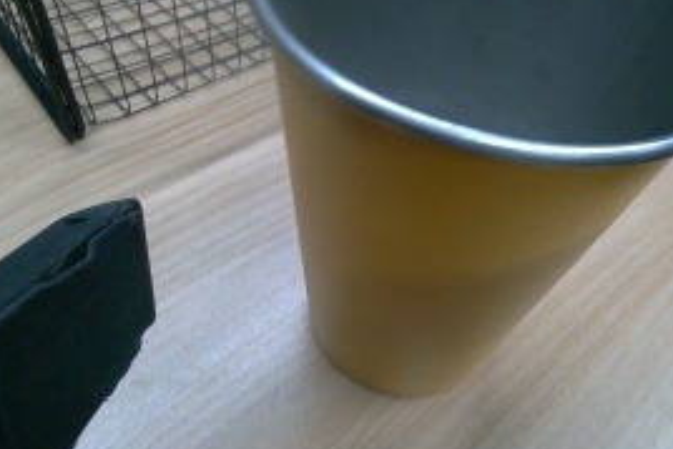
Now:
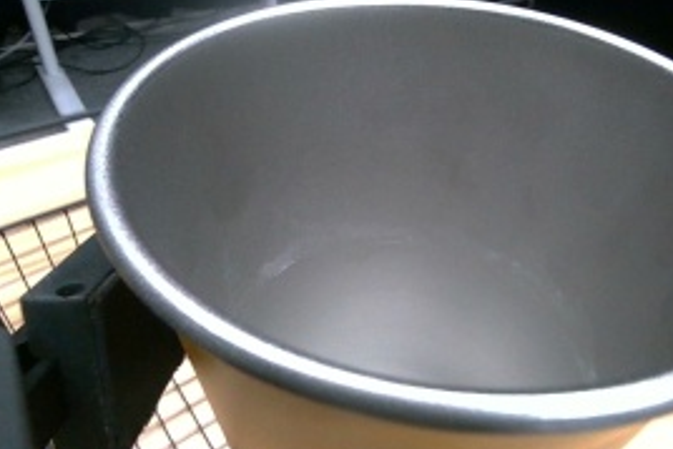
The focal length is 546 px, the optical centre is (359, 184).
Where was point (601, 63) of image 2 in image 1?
moved
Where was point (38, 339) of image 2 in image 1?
on the gripper
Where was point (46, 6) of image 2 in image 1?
out of view
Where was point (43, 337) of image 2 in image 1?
on the gripper
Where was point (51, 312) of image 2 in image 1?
on the gripper
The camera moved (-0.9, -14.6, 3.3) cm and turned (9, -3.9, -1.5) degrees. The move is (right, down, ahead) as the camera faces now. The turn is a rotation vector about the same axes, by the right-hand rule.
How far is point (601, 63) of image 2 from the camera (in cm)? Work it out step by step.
Match in image 1: it moved, so can't triangulate
Estimated depth ≈ 8.2 cm
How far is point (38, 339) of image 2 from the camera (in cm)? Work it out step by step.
Match in image 1: it moves with the camera, so can't triangulate
Estimated depth ≈ 6.3 cm
